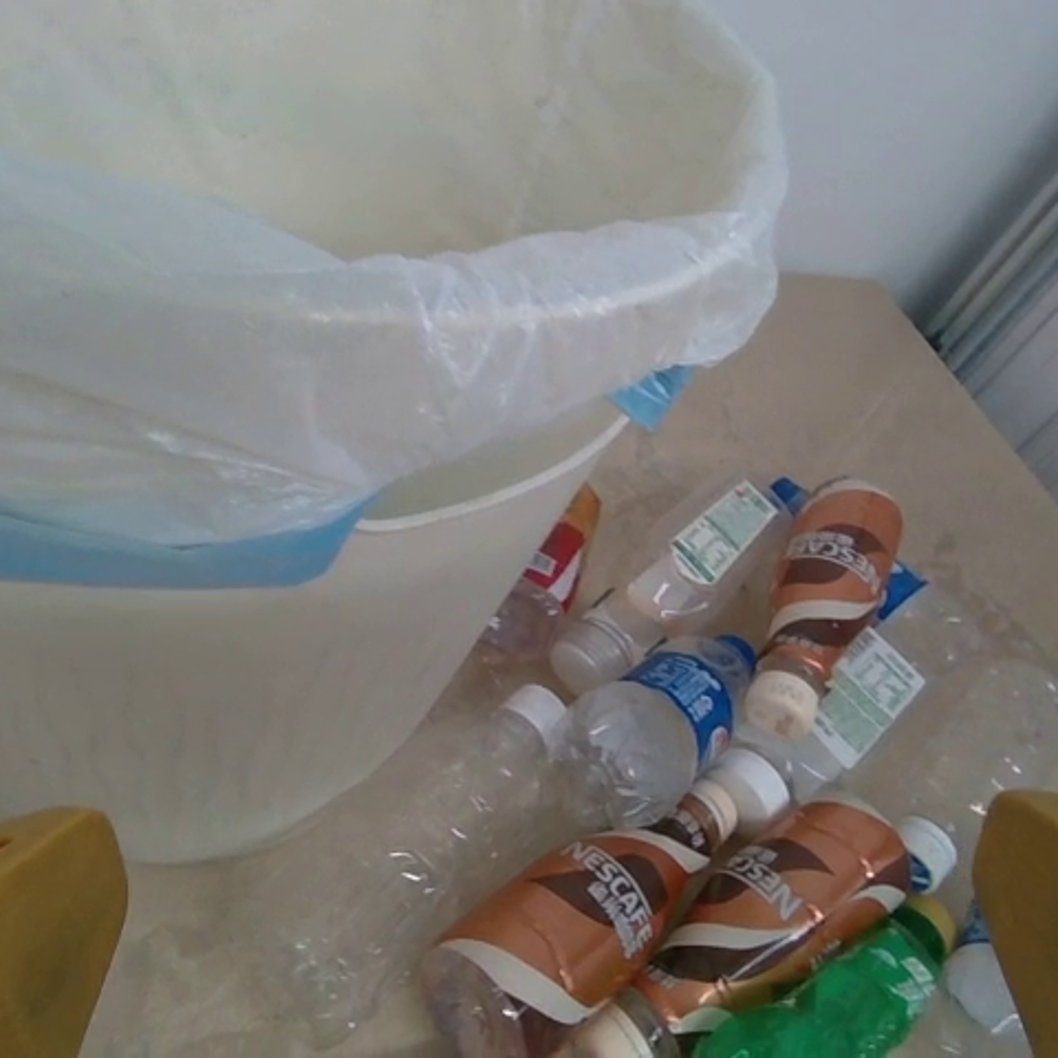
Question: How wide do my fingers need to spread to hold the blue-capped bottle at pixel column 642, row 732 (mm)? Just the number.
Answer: 55

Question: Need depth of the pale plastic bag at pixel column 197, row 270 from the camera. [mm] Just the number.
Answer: 109

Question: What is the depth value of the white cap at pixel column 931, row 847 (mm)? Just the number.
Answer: 406

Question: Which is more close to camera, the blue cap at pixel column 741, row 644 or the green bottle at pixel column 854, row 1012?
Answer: green bottle

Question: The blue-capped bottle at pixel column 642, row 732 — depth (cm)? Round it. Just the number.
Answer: 36

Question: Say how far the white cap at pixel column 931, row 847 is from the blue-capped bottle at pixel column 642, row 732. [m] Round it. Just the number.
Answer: 0.16

